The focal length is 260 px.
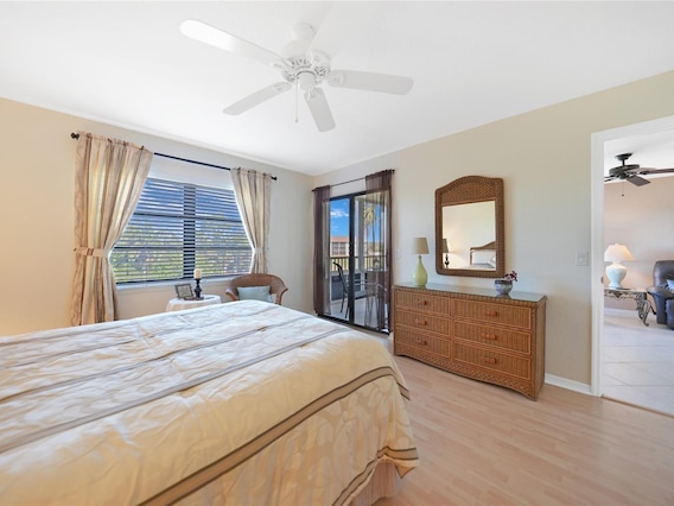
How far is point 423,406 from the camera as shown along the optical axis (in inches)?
82.2

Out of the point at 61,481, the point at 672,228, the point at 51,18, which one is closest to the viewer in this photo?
the point at 61,481

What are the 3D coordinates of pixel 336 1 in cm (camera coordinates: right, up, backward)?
(0, 130, -137)

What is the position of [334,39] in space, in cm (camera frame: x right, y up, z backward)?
(-1, 122, -152)

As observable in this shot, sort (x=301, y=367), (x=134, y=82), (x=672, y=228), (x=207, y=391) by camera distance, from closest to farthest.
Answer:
(x=207, y=391)
(x=301, y=367)
(x=134, y=82)
(x=672, y=228)

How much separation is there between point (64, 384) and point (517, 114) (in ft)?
12.1

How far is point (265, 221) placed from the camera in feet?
13.0

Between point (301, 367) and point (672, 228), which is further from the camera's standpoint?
point (672, 228)

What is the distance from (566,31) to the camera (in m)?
1.60

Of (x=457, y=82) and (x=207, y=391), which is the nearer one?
(x=207, y=391)

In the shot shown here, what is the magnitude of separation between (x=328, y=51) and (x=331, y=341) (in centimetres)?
170

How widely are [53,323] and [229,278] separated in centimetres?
171

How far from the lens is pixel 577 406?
205 cm

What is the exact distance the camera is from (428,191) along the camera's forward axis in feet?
10.6

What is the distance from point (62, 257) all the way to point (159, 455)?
2.96 metres

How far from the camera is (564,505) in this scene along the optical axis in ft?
4.18

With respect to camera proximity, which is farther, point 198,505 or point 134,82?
point 134,82

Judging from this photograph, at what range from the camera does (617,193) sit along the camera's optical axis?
467 centimetres

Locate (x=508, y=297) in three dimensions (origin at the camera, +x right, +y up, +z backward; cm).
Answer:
(152, -39, -231)

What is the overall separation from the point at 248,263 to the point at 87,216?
1.84 m

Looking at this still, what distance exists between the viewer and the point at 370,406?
124cm

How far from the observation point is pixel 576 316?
229 centimetres

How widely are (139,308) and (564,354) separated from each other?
14.3 ft
